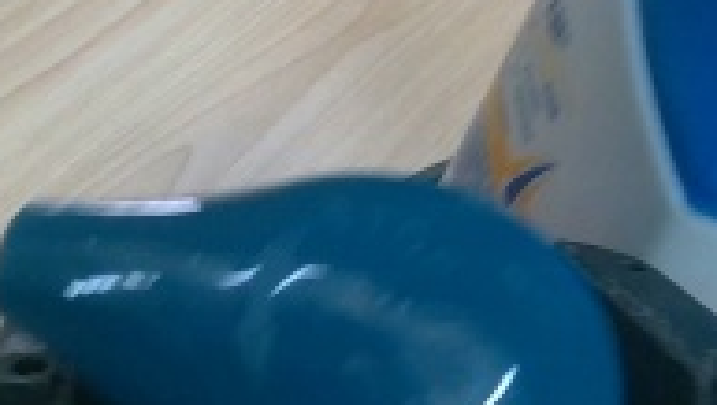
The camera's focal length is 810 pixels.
### How far back from the lens is pixel (x=622, y=79)?
A. 9.3 centimetres
B. 18.0 centimetres
A. 9.3 centimetres

### How far back from the lens is pixel (x=343, y=317)?
A. 14.0 centimetres
B. 6.8 centimetres
B. 6.8 centimetres

### How far back from the lens is pixel (x=659, y=180)?
A. 4.8 centimetres
B. 9.1 centimetres
B. 9.1 centimetres

### How far back from the lens is pixel (x=458, y=347)?
A. 6.9 centimetres
B. 14.6 centimetres
C. 30.9 centimetres
D. 3.2 centimetres
A. 6.9 centimetres

### How far back from the lens is pixel (x=425, y=306)?
A. 1.8 centimetres
B. 13.6 centimetres
C. 3.6 centimetres
D. 7.0 centimetres
D. 7.0 centimetres

